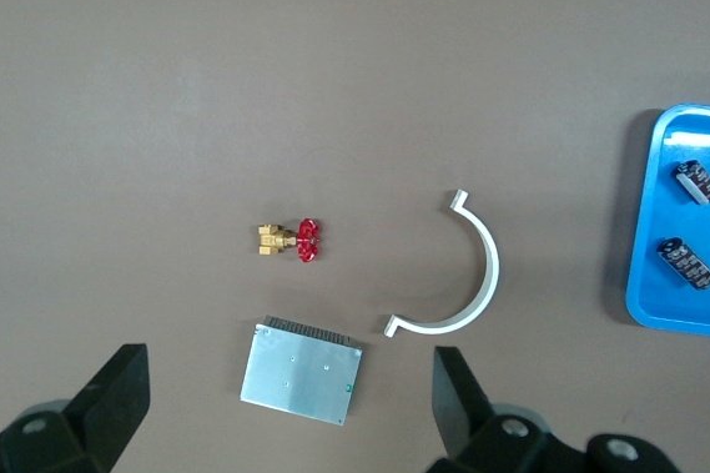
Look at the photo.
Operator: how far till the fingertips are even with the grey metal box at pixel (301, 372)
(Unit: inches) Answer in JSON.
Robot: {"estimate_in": 15.6}
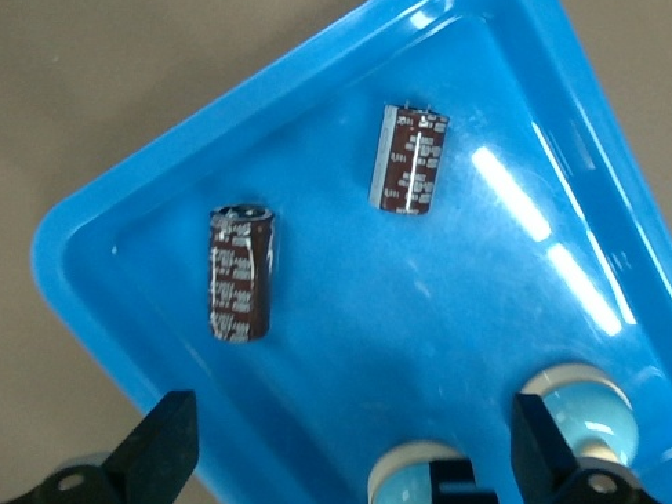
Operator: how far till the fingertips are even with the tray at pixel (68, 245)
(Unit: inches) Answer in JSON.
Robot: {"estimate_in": 3.1}
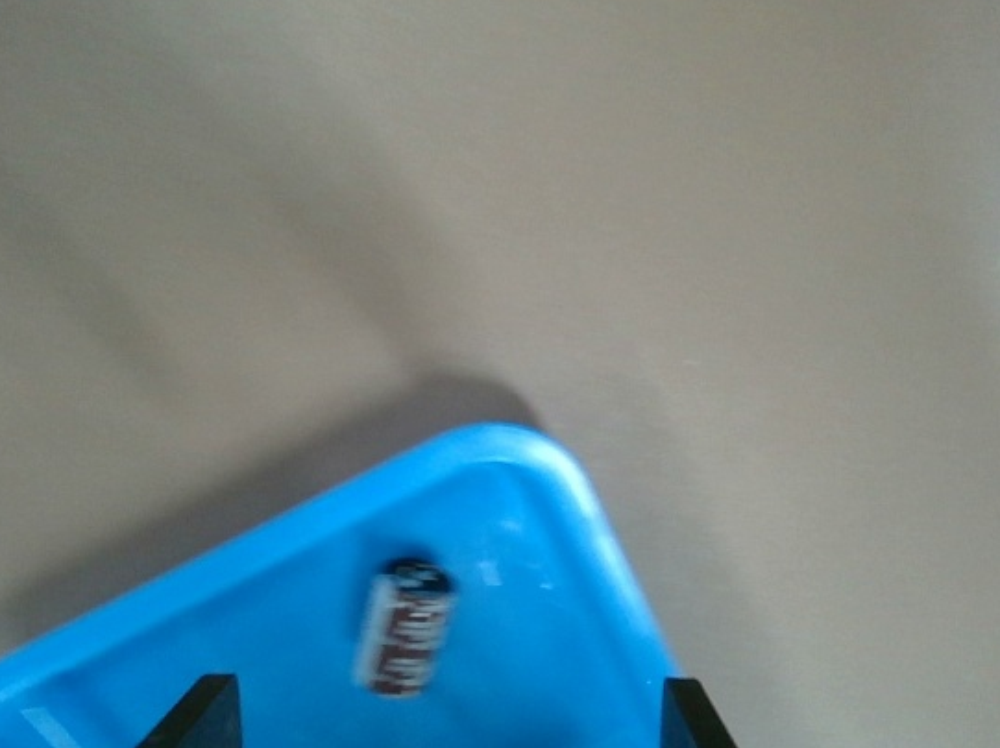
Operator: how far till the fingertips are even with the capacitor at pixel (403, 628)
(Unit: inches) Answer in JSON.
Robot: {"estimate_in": 3.8}
